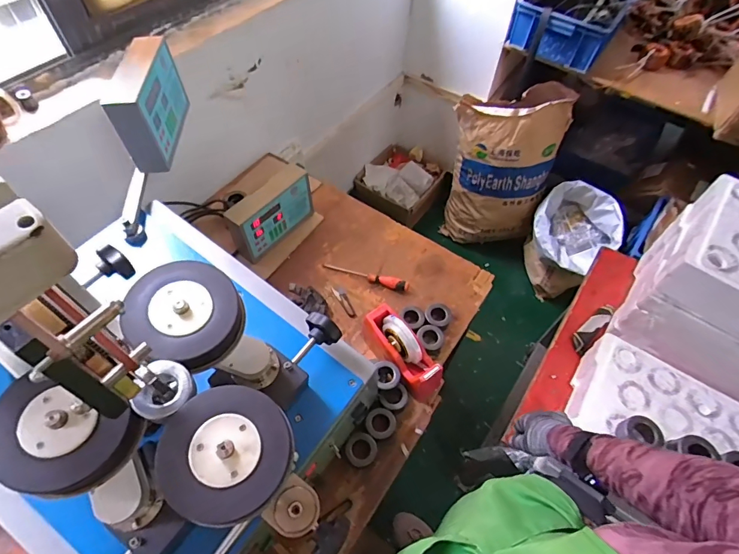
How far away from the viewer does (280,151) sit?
1.344m

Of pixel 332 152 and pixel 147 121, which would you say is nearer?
pixel 147 121

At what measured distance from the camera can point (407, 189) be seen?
187.3 centimetres

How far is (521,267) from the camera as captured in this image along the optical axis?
1.823m

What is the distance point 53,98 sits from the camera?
803mm

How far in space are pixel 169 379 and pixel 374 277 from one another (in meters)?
0.626

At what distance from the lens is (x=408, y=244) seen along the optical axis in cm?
110.5

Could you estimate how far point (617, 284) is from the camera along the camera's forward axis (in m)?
1.007

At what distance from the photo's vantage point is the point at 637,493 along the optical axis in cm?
46.3

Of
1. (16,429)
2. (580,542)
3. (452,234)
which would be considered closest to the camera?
(580,542)

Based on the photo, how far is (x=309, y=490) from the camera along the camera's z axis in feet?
1.744

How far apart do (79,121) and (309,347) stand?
23.65 inches

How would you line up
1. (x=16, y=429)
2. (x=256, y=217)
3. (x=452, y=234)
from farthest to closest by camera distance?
(x=452, y=234), (x=256, y=217), (x=16, y=429)

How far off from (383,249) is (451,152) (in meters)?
0.943

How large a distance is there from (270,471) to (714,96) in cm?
169.2

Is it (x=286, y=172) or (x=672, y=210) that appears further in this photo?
(x=672, y=210)

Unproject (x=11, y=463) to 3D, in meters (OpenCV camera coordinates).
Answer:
(-0.349, 0.182, 0.410)

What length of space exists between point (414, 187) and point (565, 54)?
2.482 feet

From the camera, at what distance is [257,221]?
991mm

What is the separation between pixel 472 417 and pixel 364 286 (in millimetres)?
770

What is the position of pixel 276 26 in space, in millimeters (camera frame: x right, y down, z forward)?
(-237, -638, 1072)

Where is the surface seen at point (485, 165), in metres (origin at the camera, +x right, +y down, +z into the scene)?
(0.436, -0.418, 1.576)

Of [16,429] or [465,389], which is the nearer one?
[16,429]
